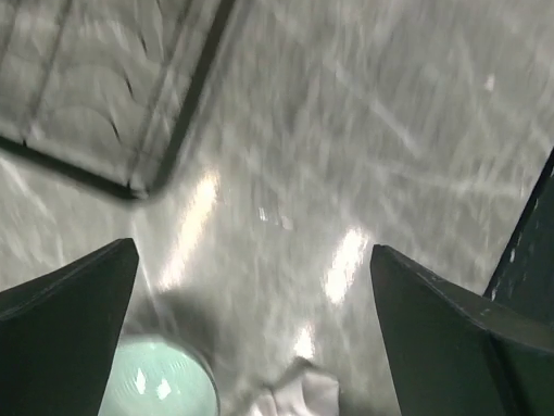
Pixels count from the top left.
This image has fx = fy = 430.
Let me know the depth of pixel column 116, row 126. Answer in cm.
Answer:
I'd say 36 cm.
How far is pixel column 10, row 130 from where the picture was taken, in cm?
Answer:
Approximately 36 cm.
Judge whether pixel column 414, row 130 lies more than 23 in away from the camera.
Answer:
nope
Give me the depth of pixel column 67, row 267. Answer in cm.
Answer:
That's 11 cm.
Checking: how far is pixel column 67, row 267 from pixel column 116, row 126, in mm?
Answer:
roughly 270 mm
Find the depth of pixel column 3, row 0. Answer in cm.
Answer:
The camera is 34 cm from pixel column 3, row 0.
